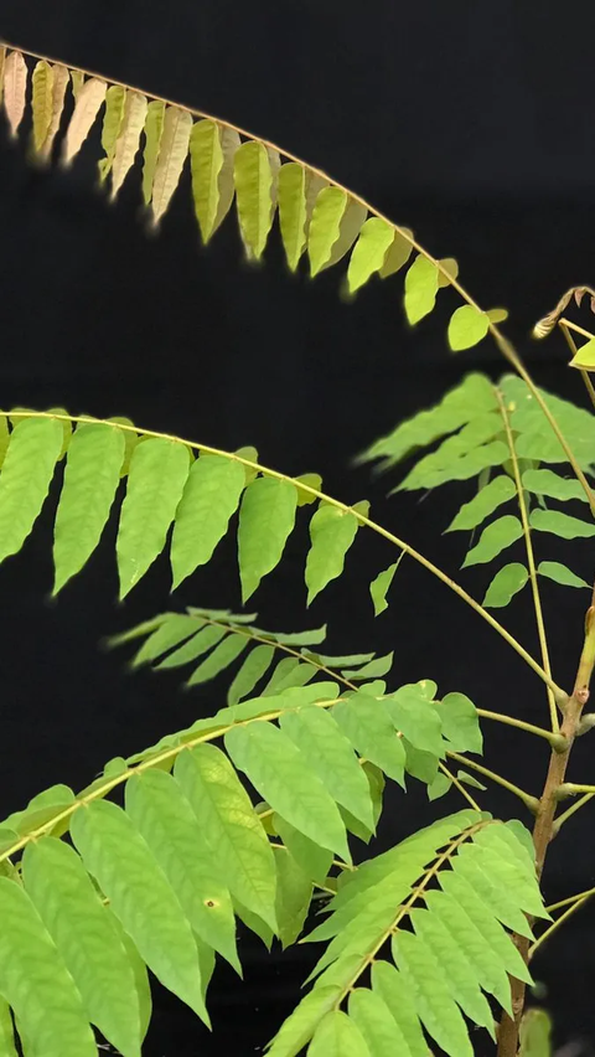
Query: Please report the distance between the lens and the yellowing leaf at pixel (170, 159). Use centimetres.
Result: 55.3 cm
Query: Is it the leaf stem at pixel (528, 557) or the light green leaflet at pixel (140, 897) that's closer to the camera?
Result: The light green leaflet
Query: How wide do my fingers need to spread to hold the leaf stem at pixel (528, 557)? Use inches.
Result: 0.1 in
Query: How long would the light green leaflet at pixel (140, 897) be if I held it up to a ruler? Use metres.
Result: 0.080 m
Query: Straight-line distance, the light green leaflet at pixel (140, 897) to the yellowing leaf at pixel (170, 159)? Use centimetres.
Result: 29.3 cm
